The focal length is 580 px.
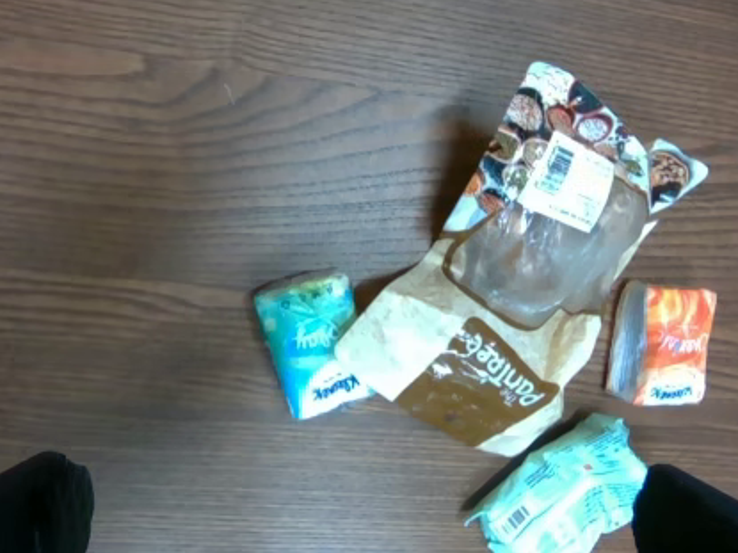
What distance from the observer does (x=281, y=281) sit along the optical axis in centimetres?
32.7

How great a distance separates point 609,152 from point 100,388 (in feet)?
1.003

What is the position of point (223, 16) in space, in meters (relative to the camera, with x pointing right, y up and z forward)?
(-0.081, 0.144, 0.319)

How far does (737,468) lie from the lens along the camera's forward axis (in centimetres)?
41.0

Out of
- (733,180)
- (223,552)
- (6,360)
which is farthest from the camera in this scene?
(733,180)

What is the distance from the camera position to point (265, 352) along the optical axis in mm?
338

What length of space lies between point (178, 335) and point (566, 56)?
28.8 cm

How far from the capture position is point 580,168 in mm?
297

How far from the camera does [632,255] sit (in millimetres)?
379

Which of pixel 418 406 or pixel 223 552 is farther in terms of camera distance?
pixel 223 552

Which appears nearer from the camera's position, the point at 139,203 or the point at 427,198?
the point at 139,203

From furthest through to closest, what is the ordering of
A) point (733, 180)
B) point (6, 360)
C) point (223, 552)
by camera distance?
point (733, 180) > point (223, 552) > point (6, 360)

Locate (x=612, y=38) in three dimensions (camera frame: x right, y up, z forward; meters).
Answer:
(0.152, 0.149, 0.365)

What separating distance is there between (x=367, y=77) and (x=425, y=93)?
3.6 cm

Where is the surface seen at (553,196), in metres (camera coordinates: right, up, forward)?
(0.095, 0.041, 0.299)

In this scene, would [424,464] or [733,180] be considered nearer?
[424,464]

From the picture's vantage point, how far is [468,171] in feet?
1.159

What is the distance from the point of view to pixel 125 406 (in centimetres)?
32.5

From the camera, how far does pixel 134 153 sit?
31.5 centimetres

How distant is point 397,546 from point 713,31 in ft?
1.282

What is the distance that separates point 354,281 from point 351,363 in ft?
0.188

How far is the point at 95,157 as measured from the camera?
311mm

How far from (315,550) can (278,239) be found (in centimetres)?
19.4
